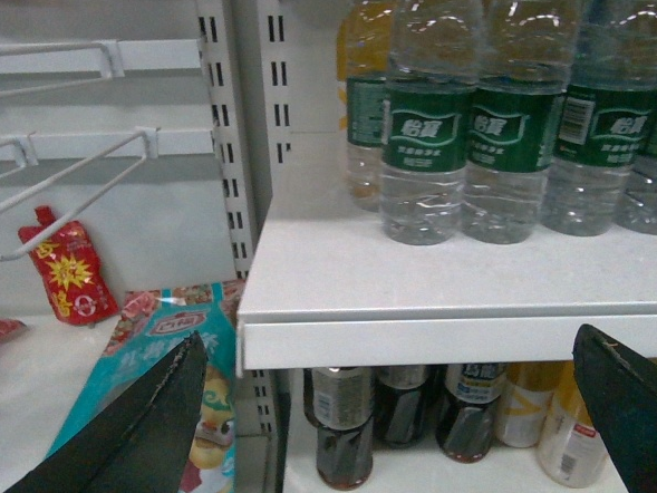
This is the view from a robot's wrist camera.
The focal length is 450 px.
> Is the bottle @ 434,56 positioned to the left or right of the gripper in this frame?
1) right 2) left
1
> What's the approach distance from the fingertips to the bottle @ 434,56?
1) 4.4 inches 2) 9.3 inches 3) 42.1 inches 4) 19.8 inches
2
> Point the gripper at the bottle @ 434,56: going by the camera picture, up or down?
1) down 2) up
2
